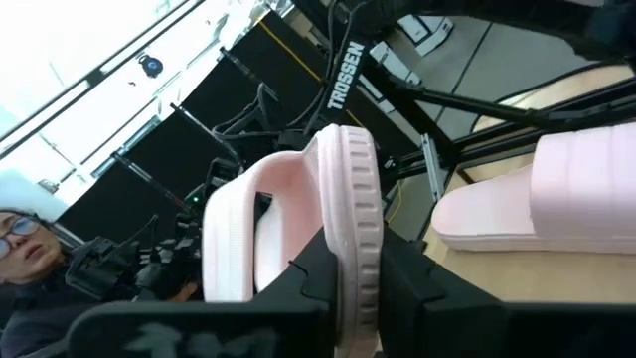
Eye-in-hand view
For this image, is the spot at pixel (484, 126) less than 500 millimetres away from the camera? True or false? false
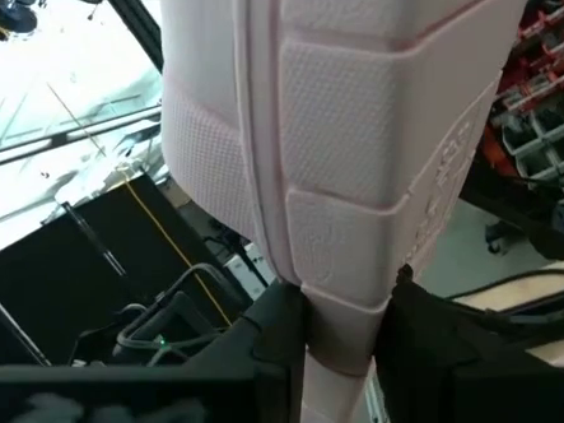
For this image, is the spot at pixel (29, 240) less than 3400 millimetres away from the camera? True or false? true
